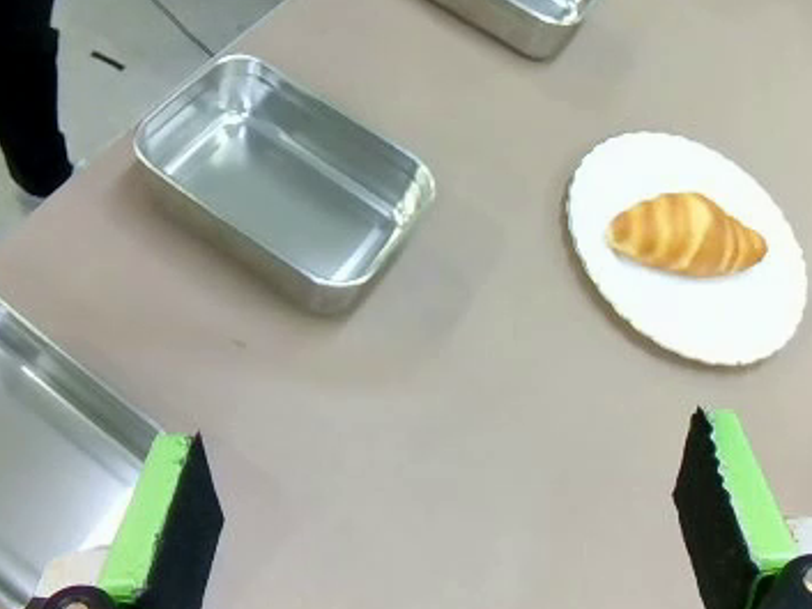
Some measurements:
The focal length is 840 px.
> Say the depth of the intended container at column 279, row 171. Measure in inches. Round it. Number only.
23
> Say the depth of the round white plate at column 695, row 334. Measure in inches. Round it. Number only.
23
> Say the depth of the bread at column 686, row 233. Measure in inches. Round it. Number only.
24
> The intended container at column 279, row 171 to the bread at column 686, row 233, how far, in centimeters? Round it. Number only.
31
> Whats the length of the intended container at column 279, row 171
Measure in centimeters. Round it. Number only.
19
